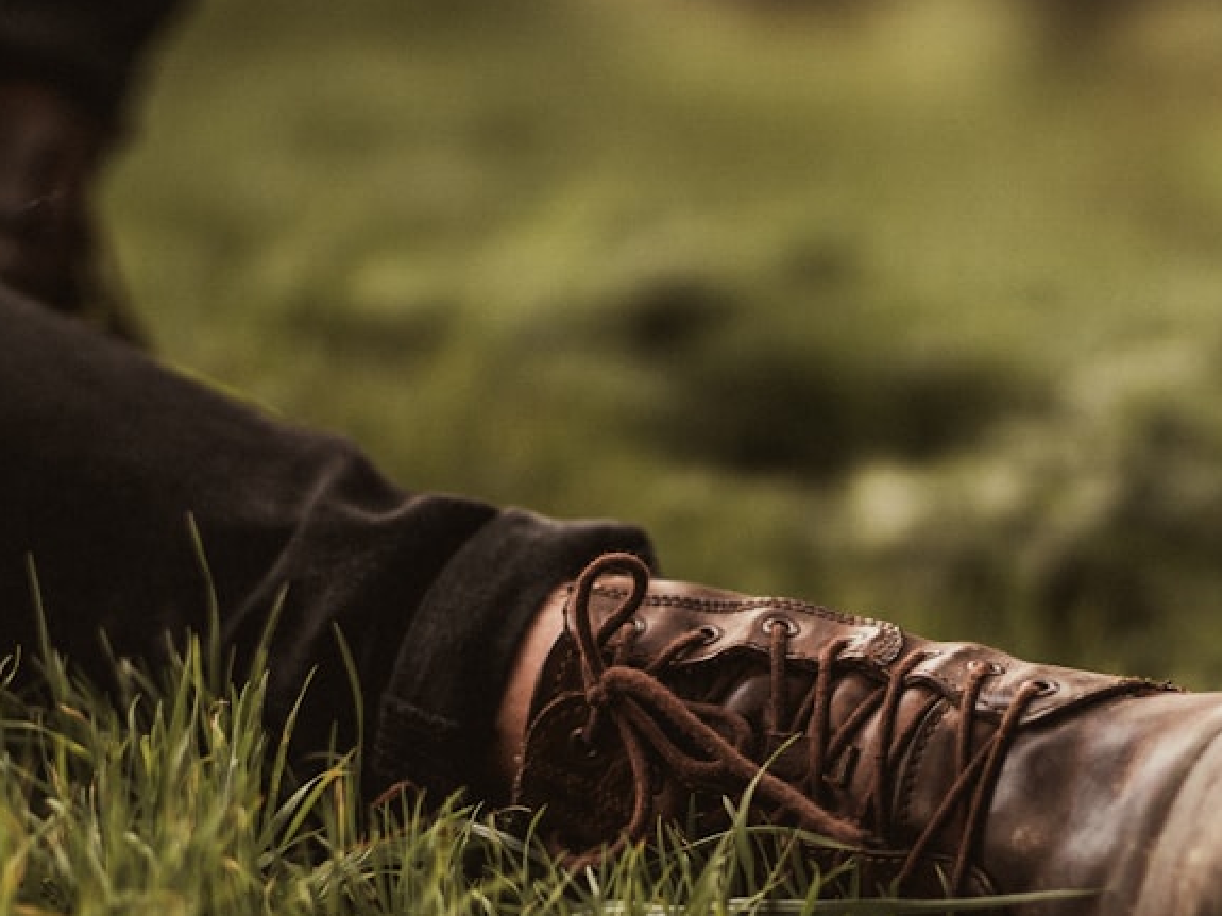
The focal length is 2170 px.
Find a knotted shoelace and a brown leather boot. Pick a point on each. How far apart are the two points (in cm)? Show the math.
Knotted shoelace: at (787, 717), depth ≈ 64.4 cm
Brown leather boot: at (1048, 791), depth ≈ 60.2 cm
Gap across the image ≈ 7.5 cm
Depth gap = 64.4 - 60.2 = 4.2 cm
Total distance = sqrt(gap across the image^2 + depth gap^2) = sqrt(7.5^2 + 4.2^2) = 8.6 cm
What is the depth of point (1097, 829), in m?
0.59
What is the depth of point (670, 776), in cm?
63.7
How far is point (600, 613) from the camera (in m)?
0.66
